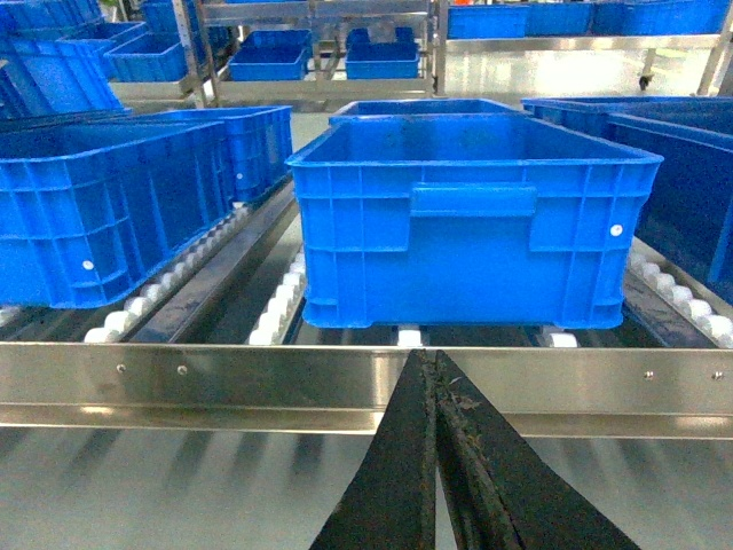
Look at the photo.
**Question:** Quick one: depth of the surface at (x=537, y=319)?
**Answer:** 17.6 in.

**Question:** Which object lies further away from the lens, the surface at (x=646, y=191) or the surface at (x=118, y=174)?
**Answer:** The surface at (x=118, y=174).

**Question:** What's the distance from my viewpoint to the surface at (x=131, y=148)?
**Answer:** 20.7 in.

**Question:** Report the depth value at the surface at (x=558, y=417).
**Answer:** 15.7 in.

**Question:** does the surface at (x=475, y=220) sit closer to the lens than the surface at (x=417, y=454) does
**Answer:** No.

**Question:** Estimate the distance that separates the surface at (x=131, y=148) and the surface at (x=646, y=191).
**Answer:** 21.1 in.

**Question:** What distance is there between the surface at (x=417, y=454) and the surface at (x=558, y=417)?
**Answer:** 14.7 in.

